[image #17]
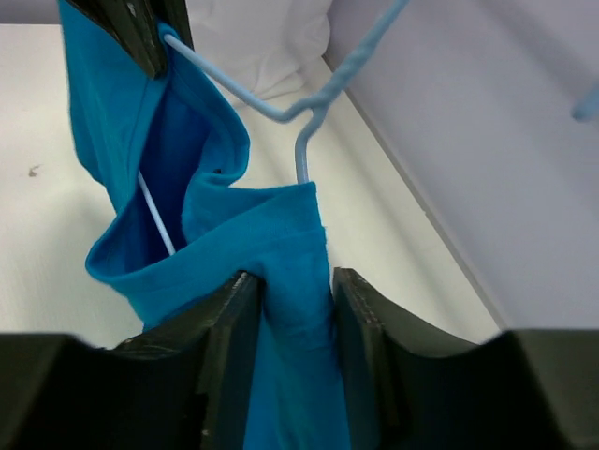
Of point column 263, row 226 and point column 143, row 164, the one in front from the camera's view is point column 263, row 226.
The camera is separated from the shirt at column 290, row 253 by 5 in.
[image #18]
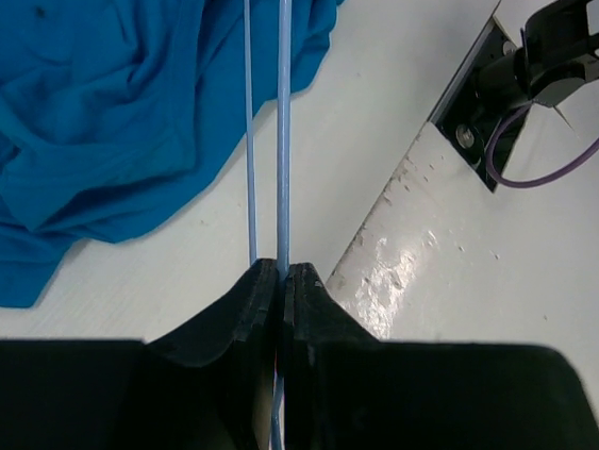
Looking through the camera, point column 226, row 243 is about 13 in away.
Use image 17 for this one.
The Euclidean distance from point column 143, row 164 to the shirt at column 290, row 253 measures 5 in.
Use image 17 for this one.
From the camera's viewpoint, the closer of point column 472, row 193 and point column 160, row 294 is point column 160, row 294.
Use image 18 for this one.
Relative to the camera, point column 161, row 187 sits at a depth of 12 in.
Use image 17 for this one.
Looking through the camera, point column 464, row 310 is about 23 in away.
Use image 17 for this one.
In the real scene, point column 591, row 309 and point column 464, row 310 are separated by 6 in, point to point.
